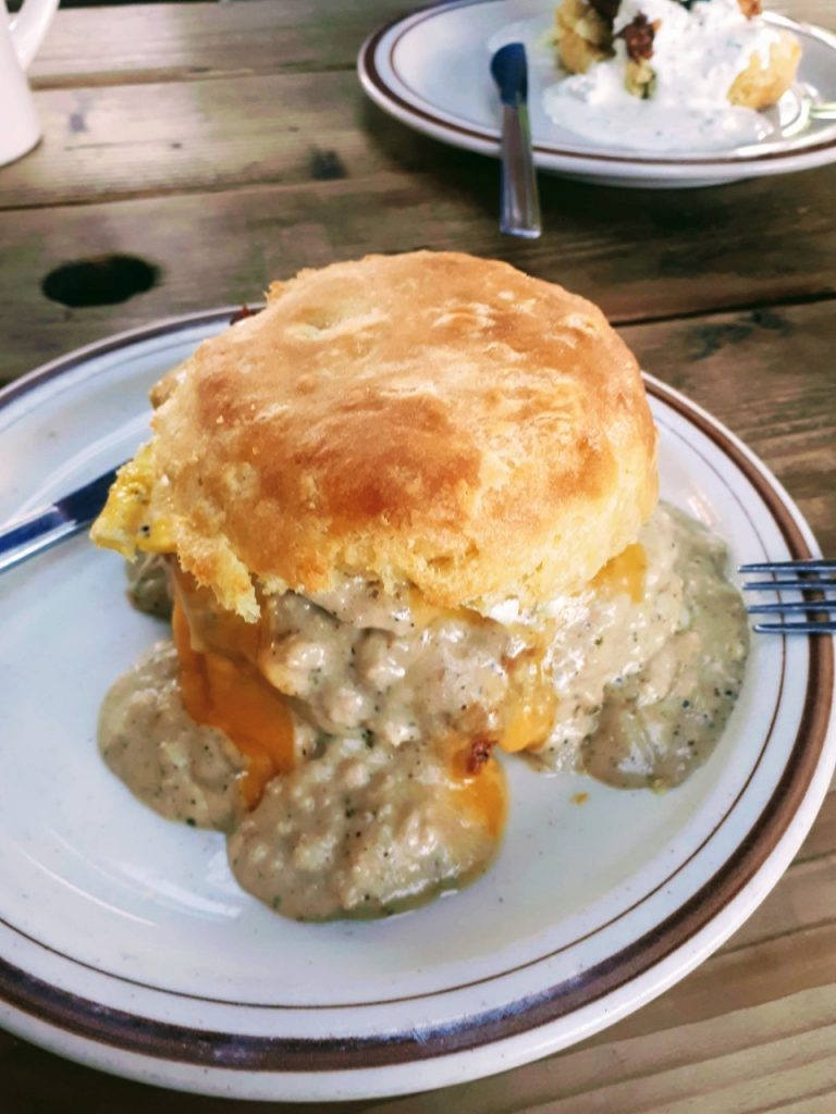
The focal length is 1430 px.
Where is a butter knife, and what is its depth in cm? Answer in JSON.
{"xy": [515, 145], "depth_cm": 59.1}
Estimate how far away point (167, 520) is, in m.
0.376
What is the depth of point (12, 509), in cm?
43.6
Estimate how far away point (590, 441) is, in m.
0.364
